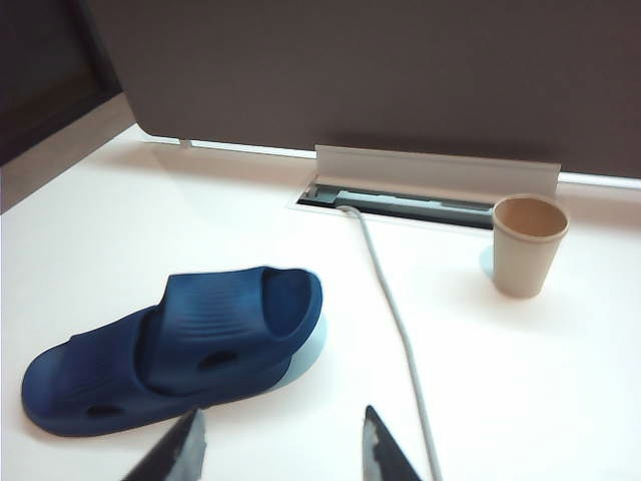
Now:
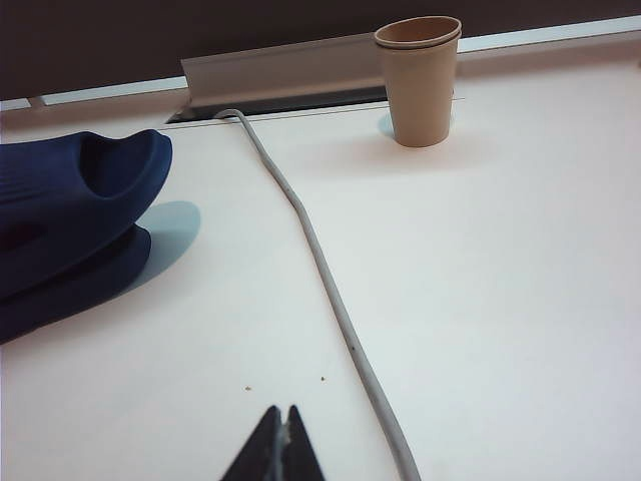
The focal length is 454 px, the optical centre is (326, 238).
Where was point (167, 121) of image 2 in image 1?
[298, 200]
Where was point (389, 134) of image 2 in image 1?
[488, 273]
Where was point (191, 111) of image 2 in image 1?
[315, 187]
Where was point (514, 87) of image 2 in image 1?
[608, 246]
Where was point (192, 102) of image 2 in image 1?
[318, 179]
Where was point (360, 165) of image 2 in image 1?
[459, 305]
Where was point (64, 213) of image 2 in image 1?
[251, 347]
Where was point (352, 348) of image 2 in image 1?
out of view
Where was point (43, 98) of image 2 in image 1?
[192, 142]
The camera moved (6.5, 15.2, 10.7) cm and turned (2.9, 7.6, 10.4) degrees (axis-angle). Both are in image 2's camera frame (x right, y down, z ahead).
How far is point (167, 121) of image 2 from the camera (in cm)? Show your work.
In image 1: (298, 200)
Lens distortion: small
With the camera's turn undone = (298, 200) rotated by (-2.9, -7.6, -10.4) degrees = (233, 234)
Shift in y = 234 - 121 = 113 px
Pixels from centre = 234 - 238 = -4 px
Depth = (focal length × move down - pixels from centre × move ahead) / shift = (454 × 15.2 - (-4) × 10.7) / 113 = (6900.8 - (-42.8)) / 113 = 6943.6 / 113 = 61.4 cm
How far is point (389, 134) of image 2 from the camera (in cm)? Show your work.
In image 1: (488, 273)
Lens distortion: small
With the camera's turn undone = (488, 273) rotated by (-2.9, -7.6, -10.4) degrees = (429, 271)
Shift in y = 271 - 134 = 137 px
Pixels from centre = 271 - 238 = 33 px
Depth = (focal length × move down - pixels from centre × move ahead) / shift = (454 × 15.2 - 33 × 10.7) / 137 = (6900.8 - 353.1) / 137 = 6547.7 / 137 = 47.8 cm
